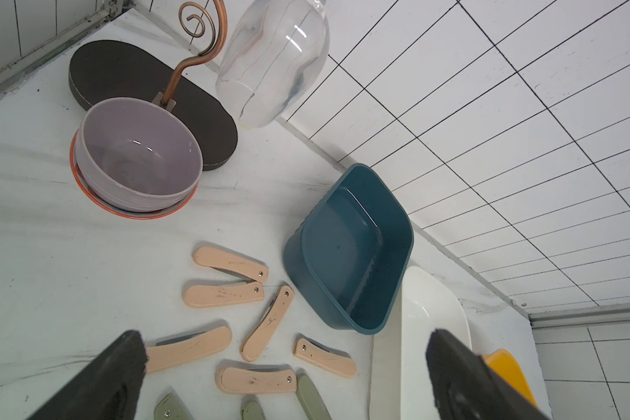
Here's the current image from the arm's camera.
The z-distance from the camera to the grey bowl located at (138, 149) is 319 mm.
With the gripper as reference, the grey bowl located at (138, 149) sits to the left.
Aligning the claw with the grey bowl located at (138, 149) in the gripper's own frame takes 153 mm left and 31 mm down.
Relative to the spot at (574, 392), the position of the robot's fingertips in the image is higher.
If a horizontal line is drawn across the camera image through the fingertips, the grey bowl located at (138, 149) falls above it.
